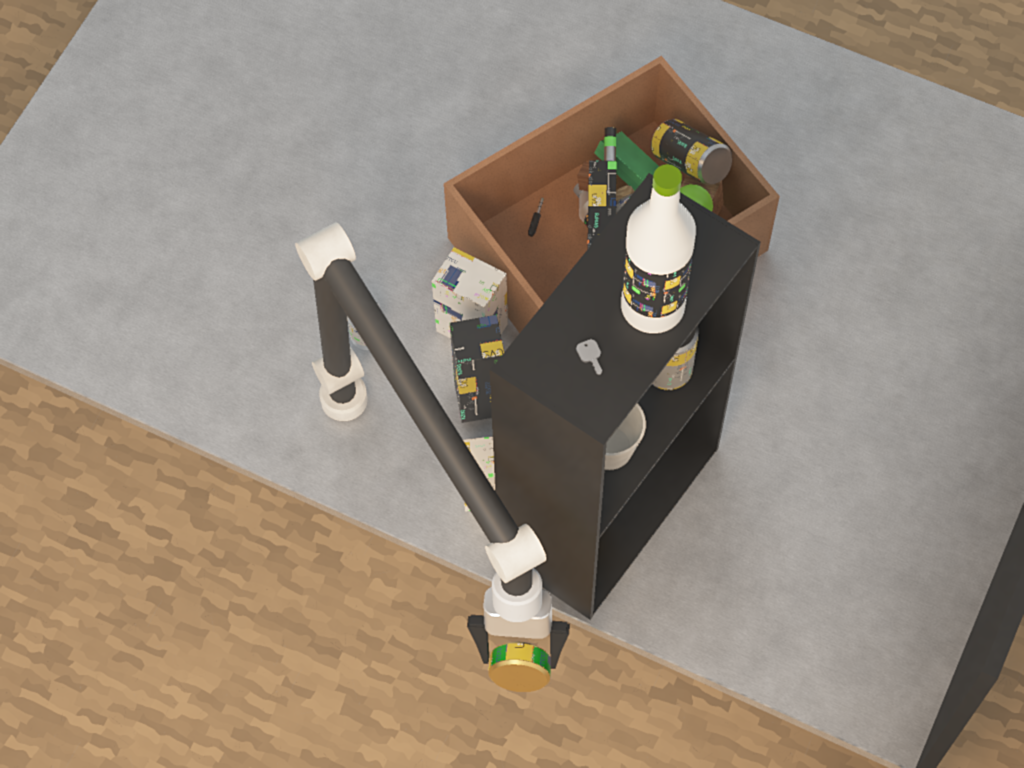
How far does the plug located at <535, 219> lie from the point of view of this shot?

10.7 feet

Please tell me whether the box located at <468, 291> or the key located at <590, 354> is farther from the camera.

the box

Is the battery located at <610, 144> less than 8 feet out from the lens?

no

